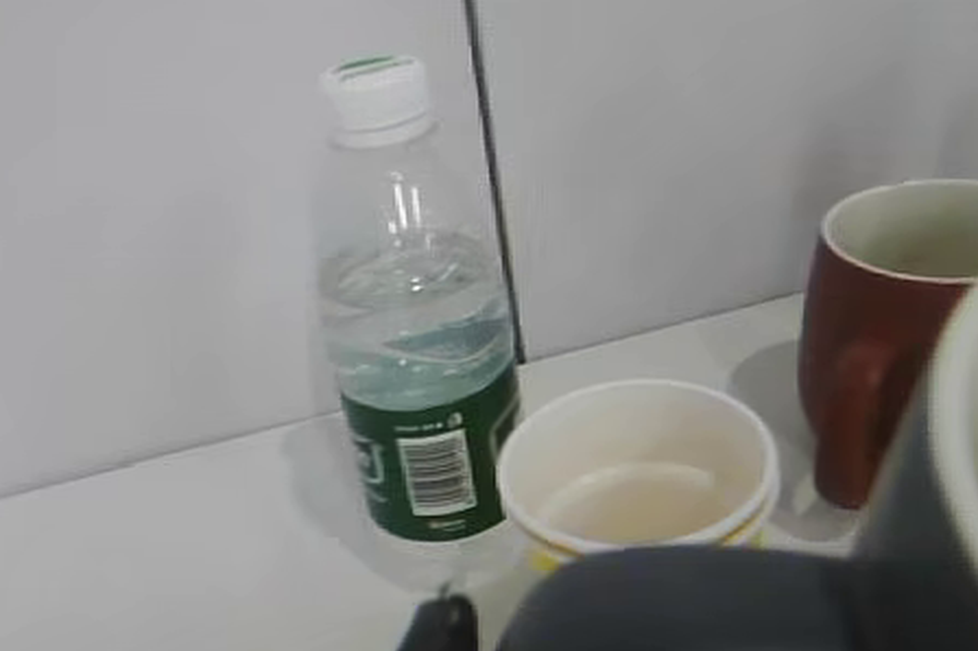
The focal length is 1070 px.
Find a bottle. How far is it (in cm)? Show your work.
Pixel: (413, 298)
Edge pixels: (384, 56), (444, 542)
Apparent size = sqrt((444 - 384)^2 + (542 - 56)^2) = 490 px
Actual size: about 14.9 cm
Depth = focal length * actual size / apparent size = 1070 * 14.9 / 490 = 32.5 cm
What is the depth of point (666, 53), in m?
0.426
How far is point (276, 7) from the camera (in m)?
0.379
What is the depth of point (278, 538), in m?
0.398
